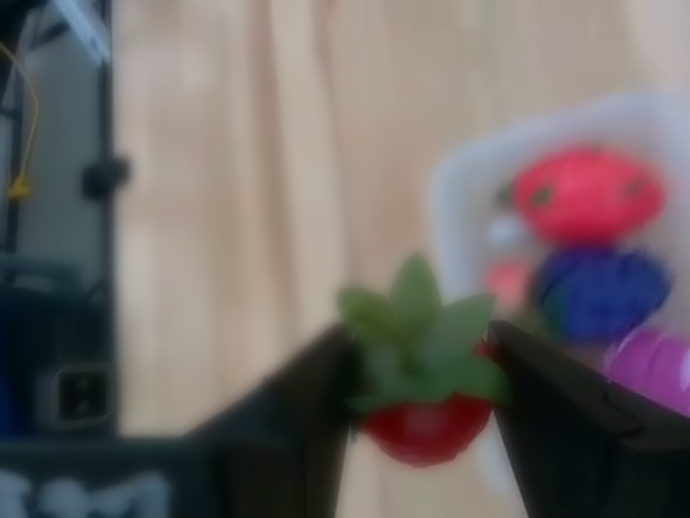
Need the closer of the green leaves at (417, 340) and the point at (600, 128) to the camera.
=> The green leaves at (417, 340) is closer to the camera.
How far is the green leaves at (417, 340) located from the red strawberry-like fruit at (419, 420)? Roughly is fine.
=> roughly 15 mm
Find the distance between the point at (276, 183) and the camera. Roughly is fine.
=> Maybe 349 mm.
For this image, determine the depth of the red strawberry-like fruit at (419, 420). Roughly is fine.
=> Looks like 88 mm.
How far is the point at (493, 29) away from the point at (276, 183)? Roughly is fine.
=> My estimate is 180 mm.
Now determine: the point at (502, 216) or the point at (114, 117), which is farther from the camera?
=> That's the point at (114, 117).
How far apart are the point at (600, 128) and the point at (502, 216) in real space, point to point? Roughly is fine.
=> Straight line: 72 mm.
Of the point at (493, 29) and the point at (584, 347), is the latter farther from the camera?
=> no
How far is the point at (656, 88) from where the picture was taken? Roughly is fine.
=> Somewhere near 239 mm.
